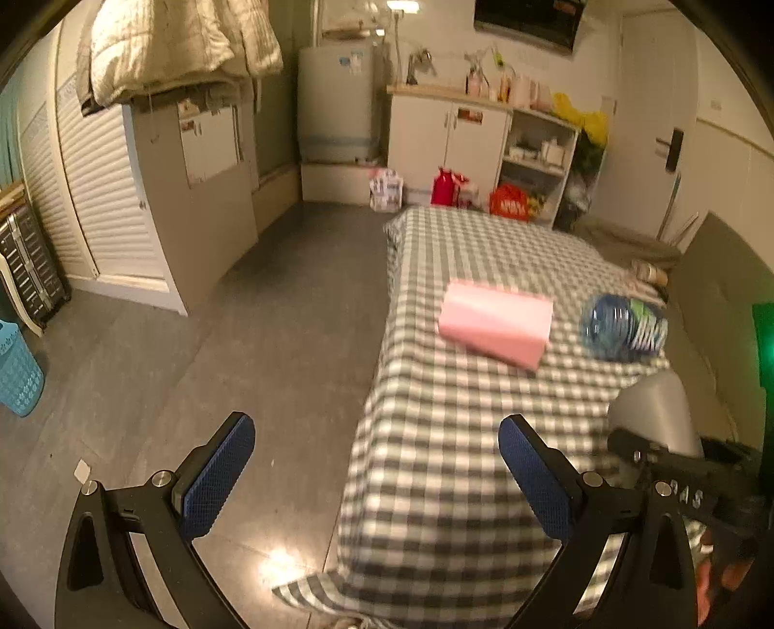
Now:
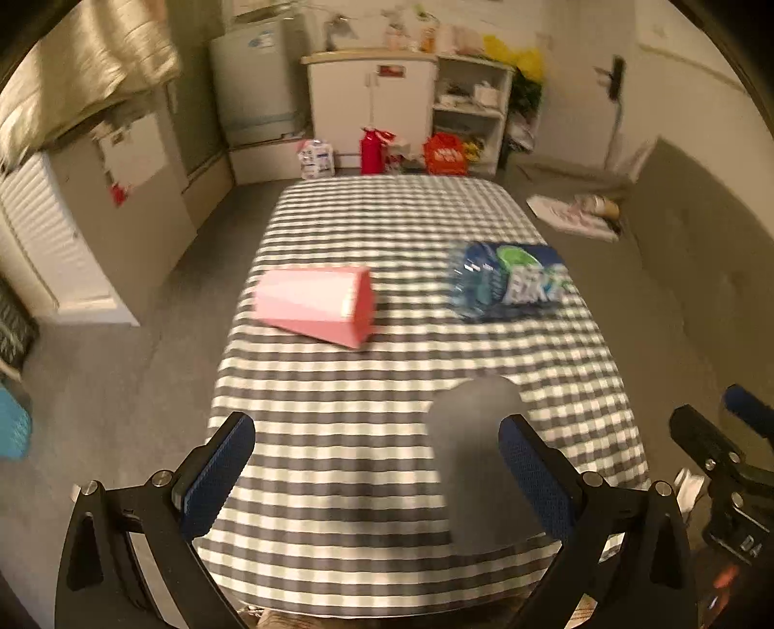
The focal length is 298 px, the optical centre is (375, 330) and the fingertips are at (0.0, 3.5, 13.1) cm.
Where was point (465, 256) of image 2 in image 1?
[603, 303]
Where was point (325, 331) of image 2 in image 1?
[515, 348]
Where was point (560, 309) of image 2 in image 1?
[653, 359]
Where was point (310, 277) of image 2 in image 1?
[499, 296]
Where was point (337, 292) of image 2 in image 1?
[537, 314]
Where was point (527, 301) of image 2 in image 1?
[643, 347]
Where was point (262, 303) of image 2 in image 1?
[449, 311]
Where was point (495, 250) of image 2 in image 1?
[628, 301]
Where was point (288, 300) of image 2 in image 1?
[483, 313]
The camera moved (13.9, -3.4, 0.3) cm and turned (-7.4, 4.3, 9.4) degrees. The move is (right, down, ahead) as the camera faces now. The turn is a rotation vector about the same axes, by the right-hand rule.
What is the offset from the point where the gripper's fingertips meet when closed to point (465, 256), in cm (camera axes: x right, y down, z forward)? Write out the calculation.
In image 1: (603, 303)
Lens distortion: too large to triangulate
Depth ≈ 24.5 cm
Right of the camera ≈ 7.8 cm
Down from the camera ≈ -6.4 cm
From the fingertips = (right, down, depth) - fingertips = (7.8, -6.4, 24.5) - (0.0, 3.5, 13.1) = (7.8, -9.9, 11.4) cm
Between the fingers? no
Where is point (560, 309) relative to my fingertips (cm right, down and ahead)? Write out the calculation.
In image 1: (653, 359)
Lens distortion: too large to triangulate
Depth ≈ 28.9 cm
Right of the camera ≈ 20.8 cm
Down from the camera ≈ -2.3 cm
From the fingertips = (right, down, depth) - fingertips = (20.8, -2.3, 28.9) - (0.0, 3.5, 13.1) = (20.8, -5.8, 15.8) cm
Between the fingers? no
